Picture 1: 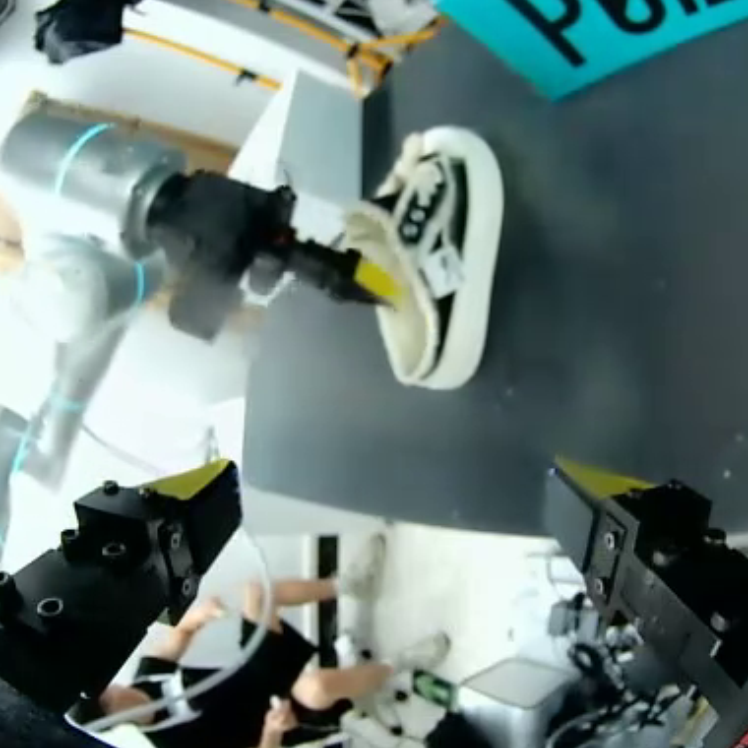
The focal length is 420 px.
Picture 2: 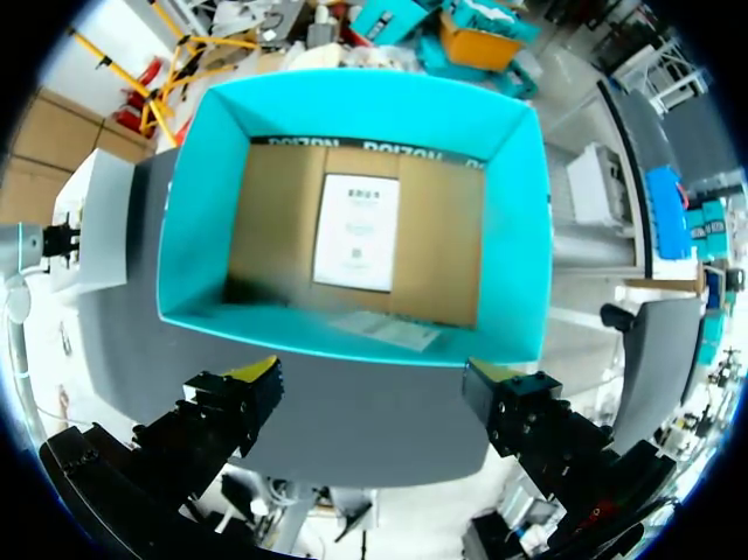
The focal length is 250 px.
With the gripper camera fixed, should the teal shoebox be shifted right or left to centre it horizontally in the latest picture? right
